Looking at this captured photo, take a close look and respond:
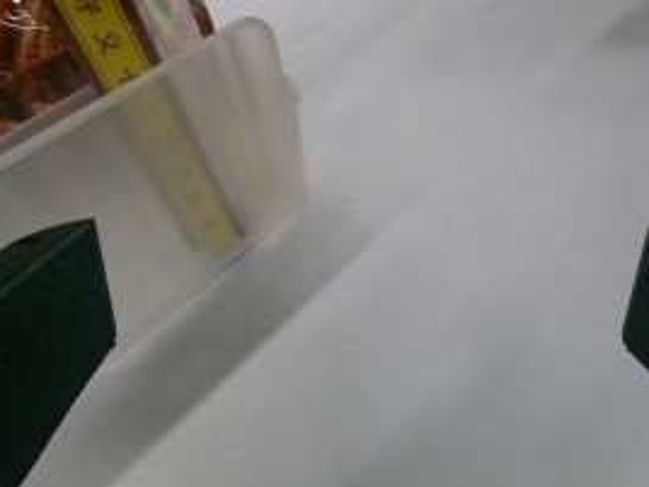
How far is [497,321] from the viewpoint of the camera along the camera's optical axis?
0.18 metres

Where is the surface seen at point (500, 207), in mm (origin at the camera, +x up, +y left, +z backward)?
(15, -72, -215)

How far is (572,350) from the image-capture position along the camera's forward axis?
0.547 ft

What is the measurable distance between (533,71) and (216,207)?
0.617 ft

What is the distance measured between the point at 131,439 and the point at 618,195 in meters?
0.20

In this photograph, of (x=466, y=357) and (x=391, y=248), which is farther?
(x=391, y=248)

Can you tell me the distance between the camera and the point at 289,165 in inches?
8.31

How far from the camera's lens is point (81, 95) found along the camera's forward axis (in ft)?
0.73

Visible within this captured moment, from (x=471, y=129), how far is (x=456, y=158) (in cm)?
2.3

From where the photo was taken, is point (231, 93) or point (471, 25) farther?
point (471, 25)

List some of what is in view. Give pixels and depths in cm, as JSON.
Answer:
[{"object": "bin", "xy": [119, 192], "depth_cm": 15.8}]

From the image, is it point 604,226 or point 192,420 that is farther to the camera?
point 604,226

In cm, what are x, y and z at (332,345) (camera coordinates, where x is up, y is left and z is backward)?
(-3.6, -0.3, -18.4)

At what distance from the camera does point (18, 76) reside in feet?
0.72

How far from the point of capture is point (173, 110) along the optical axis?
6.21 inches

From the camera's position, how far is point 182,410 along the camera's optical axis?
0.18 m

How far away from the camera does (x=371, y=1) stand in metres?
0.36

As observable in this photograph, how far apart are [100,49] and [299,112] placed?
131 mm
